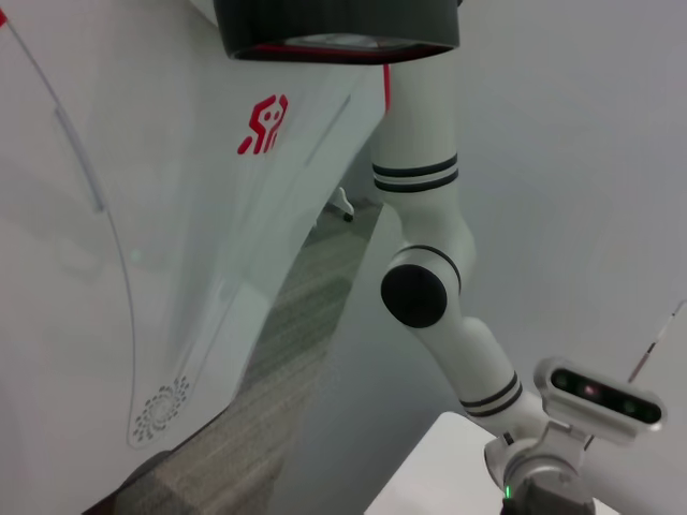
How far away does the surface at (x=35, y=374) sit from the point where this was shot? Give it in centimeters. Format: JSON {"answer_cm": 26.3}
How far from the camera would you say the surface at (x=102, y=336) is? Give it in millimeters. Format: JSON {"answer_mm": 286}
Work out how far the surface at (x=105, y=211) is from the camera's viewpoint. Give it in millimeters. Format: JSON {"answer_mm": 246}
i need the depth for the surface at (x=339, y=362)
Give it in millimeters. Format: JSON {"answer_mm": 1039}
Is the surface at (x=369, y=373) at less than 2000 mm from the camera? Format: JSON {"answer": true}
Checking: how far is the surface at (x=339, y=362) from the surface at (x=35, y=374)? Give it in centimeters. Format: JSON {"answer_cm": 79.3}
